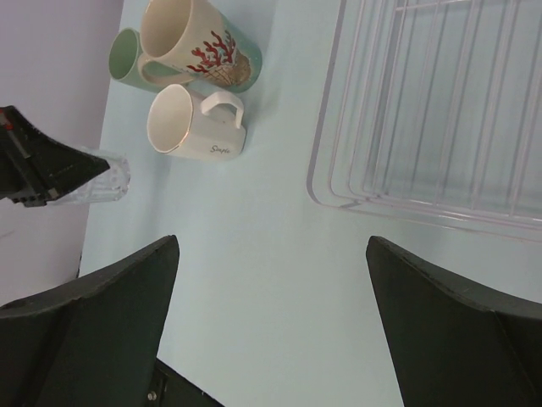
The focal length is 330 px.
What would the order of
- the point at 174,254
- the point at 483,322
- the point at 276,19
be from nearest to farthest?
the point at 483,322
the point at 174,254
the point at 276,19

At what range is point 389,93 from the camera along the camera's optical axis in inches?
13.93

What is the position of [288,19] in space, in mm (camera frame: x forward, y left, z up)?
(441, -18, 250)

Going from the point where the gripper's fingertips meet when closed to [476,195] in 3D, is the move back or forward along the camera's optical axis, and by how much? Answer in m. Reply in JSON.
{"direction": "forward", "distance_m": 0.149}

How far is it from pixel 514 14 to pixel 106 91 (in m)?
0.766

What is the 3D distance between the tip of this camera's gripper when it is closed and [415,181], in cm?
23.6

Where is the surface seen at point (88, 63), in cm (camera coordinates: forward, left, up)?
(71.7, 40.8, 31.1)

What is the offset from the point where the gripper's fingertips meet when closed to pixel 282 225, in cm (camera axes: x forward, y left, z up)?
(27.2, -1.1, -0.8)

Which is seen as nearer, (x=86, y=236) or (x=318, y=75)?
(x=318, y=75)

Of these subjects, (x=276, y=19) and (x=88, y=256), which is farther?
(x=88, y=256)

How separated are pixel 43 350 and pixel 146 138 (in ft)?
1.937

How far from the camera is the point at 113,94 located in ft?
2.236

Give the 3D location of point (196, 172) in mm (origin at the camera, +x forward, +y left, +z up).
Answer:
(521, 122, 52)

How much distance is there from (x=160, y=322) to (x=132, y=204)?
0.538m

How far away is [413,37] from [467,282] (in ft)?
1.091

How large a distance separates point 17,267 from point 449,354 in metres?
0.850

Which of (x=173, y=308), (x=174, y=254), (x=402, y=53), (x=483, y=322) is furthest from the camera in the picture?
(x=173, y=308)

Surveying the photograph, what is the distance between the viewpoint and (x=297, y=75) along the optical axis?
16.73 inches

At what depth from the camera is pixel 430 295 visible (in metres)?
0.090

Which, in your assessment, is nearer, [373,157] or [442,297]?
[442,297]

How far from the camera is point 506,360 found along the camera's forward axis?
0.061 metres

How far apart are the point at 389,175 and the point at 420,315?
27.1 centimetres

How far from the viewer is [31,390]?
0.212 feet

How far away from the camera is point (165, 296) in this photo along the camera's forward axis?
0.133 meters

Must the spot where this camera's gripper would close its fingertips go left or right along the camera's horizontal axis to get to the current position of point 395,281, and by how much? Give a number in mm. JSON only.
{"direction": "right", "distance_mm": 44}

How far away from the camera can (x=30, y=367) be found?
0.061 meters

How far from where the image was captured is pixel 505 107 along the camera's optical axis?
0.293 m
